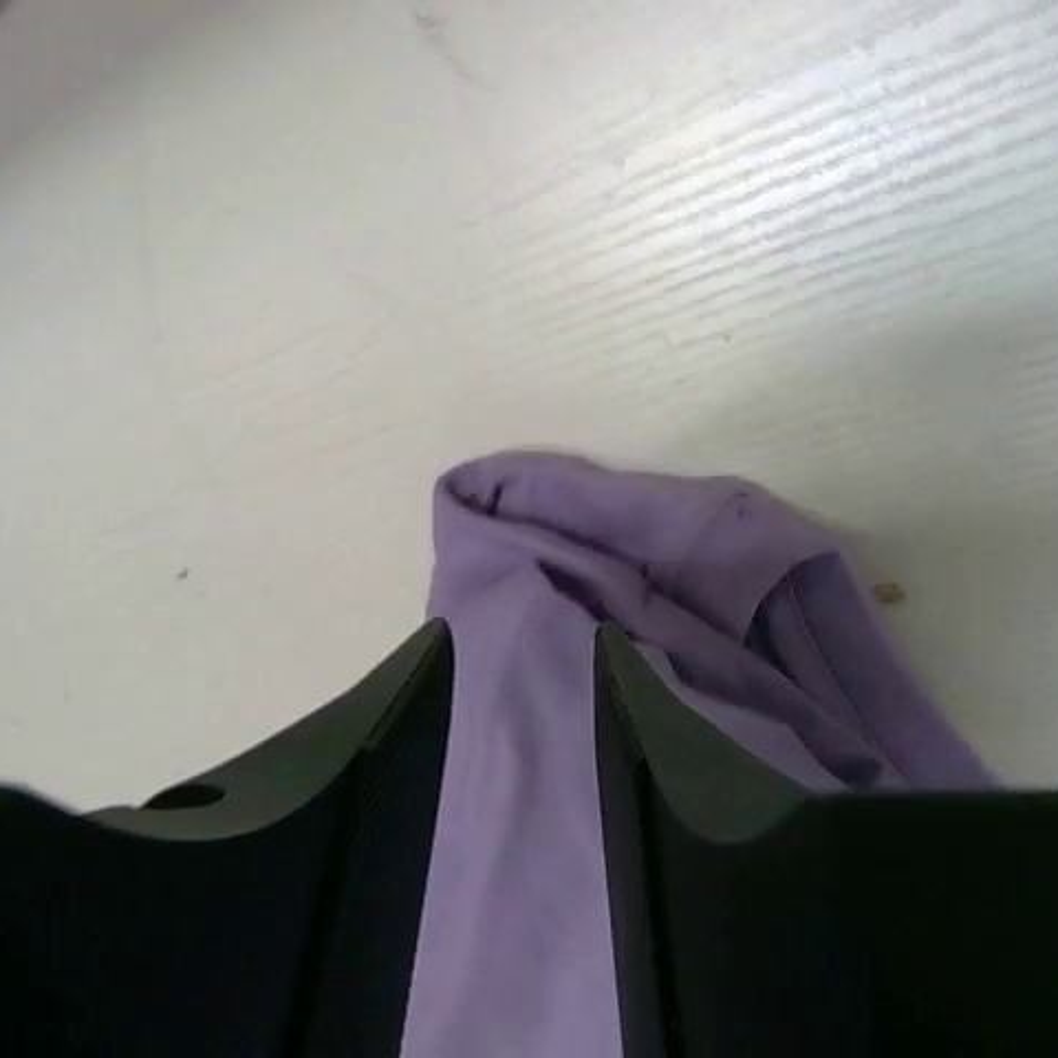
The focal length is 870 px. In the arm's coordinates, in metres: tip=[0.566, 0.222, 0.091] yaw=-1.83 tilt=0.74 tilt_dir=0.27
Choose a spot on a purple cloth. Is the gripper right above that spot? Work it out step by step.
Purple cloth: at (741, 600)
Spot straight below the gripper: (597, 583)
Gap right in the picture: about 0.029 m
Gap up in the picture: about -0.002 m
Picture right, in the arm's axes = (cos(yaw), sin(yaw)) = (cos(-1.83), sin(-1.83)) = (-0.256, -0.967)
Picture up, in the arm's axes = (-sin(yaw), cos(yaw)) = (0.967, -0.256)
Move = gap right * picture right + gap up * picture up = 0.029 * (-0.256, -0.967) + (-0.002) * (0.967, -0.256) = (-0.009, -0.028) m
Target = tip + move = (0.566, 0.222) + (-0.009, -0.028) = (0.557, 0.194) m
Distance to move = sqrt((-0.009)^2 + (-0.028)^2) = 0.029 m
Lined up (within 0.02 m)? 0.029 >= 0.02, so no
